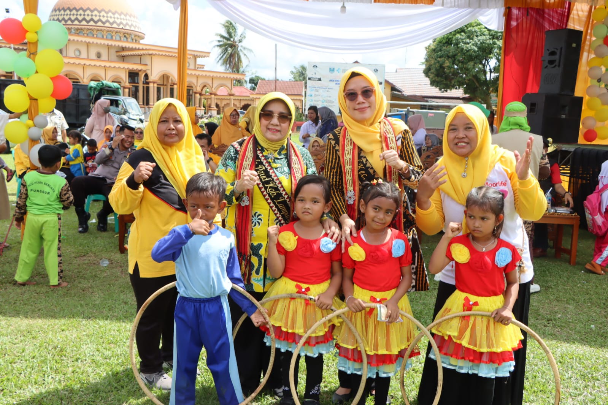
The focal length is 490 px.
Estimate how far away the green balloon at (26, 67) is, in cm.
613.3
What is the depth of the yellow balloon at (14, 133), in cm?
618.0
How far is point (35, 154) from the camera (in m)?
6.109
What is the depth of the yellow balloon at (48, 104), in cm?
639.5
